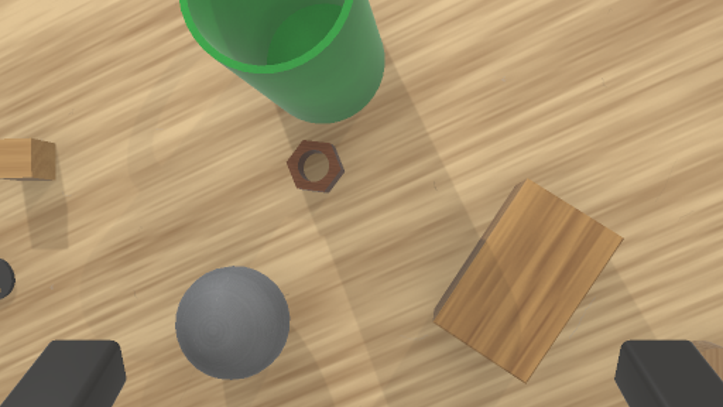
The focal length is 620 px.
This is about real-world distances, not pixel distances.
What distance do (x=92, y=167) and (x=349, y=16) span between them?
20.3cm

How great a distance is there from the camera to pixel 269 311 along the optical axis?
297 millimetres

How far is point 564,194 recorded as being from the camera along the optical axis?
32.4 cm

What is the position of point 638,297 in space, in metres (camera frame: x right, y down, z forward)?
(0.142, 0.048, 0.317)

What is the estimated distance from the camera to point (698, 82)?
31.8 cm

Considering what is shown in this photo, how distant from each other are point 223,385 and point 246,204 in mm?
101

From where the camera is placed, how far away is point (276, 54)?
1.125ft

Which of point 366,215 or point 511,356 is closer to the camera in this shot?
point 511,356

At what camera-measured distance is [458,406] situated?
32.7cm

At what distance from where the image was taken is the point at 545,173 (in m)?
0.33

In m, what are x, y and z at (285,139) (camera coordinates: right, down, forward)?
(-0.041, -0.035, 0.345)

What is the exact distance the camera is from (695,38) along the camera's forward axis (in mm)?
319

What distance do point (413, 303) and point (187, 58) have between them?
0.18m

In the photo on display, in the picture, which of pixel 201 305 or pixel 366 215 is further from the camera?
pixel 366 215

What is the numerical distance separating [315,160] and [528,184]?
0.391 feet

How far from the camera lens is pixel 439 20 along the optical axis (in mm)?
336
